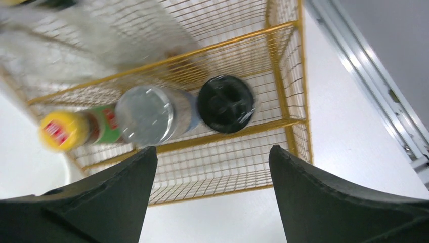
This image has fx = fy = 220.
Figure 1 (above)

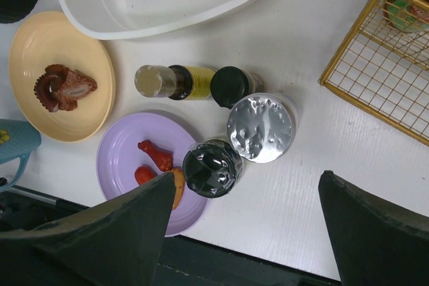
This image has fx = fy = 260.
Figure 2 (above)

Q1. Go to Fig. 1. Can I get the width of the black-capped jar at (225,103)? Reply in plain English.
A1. Around 6.0cm across.

